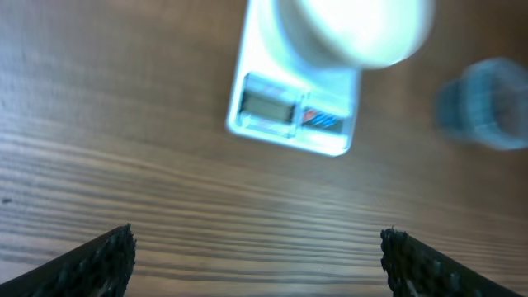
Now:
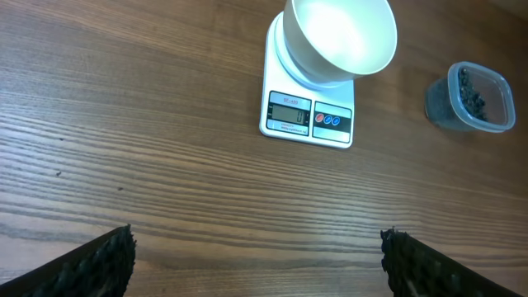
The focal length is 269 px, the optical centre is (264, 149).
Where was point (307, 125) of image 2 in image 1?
[290, 124]
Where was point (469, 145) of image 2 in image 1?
[473, 158]
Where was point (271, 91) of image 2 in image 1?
[247, 74]
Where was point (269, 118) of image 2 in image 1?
[240, 111]
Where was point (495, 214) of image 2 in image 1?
[487, 236]
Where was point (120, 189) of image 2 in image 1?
[6, 201]
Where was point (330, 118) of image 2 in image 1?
[322, 117]
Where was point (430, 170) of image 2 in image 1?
[428, 185]
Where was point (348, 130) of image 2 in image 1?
[343, 134]
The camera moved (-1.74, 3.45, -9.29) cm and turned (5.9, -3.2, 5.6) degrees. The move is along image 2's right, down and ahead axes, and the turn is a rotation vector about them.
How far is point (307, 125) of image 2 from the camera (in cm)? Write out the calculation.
In image 1: (290, 124)
Lens distortion: small
Without the rotation = (290, 124) rotated by (-5.9, 3.2, -5.6) degrees = (304, 149)
Disparity in y = 149 - 125 = 24 px
Pixels from centre = 149 - 149 = 0 px
Depth = (focal length * move down - pixels from centre * move ahead) / disparity = (269 * 3.45 - 0 * (-9.29)) / 24 = (928.05 - 0) / 24 = 928.05 / 24 = 38.7 cm
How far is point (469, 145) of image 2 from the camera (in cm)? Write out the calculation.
In image 1: (473, 158)
Lens distortion: small
Without the rotation = (473, 158) rotated by (-5.9, 3.2, -5.6) degrees = (501, 165)
Disparity in x = 501 - 469 = 32 px
Pixels from centre = 501 - 264 = 237 px
Depth = (focal length * move right - pixels from centre * move ahead) / disparity = (269 * (-1.74) - 237 * (-9.29)) / 32 = (-468.06 - (-2201.73)) / 32 = 1733.67 / 32 = 54.2 cm
